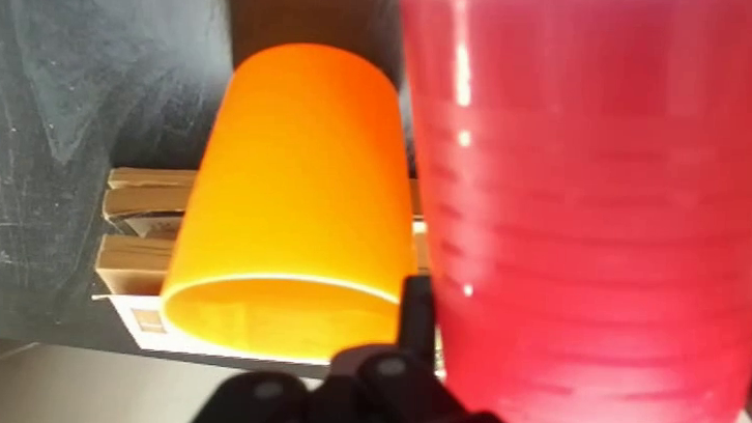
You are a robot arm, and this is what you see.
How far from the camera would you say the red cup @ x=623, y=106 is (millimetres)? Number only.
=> 100
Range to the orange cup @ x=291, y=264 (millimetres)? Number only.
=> 198
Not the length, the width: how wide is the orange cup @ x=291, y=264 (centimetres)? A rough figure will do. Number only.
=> 7
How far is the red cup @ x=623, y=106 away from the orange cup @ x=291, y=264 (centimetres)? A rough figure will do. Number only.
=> 12
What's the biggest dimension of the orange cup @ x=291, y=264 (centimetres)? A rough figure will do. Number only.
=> 11
